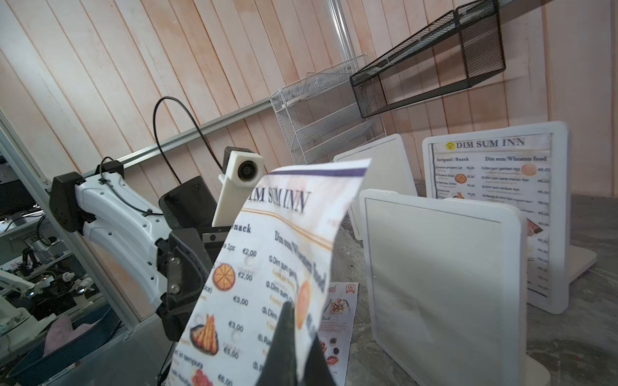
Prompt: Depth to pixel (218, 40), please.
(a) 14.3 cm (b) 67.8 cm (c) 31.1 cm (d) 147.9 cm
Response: b

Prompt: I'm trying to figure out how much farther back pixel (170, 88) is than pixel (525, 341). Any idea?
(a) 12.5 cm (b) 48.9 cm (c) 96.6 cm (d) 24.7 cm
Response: b

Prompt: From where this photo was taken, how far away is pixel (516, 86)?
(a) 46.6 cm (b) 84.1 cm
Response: a

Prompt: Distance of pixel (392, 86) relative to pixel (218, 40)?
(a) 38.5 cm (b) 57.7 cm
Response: b

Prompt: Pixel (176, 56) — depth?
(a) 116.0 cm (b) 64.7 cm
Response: b

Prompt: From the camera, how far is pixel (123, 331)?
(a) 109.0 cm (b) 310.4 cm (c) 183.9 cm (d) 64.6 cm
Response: d

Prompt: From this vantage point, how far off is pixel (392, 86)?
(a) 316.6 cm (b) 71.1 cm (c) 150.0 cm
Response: b

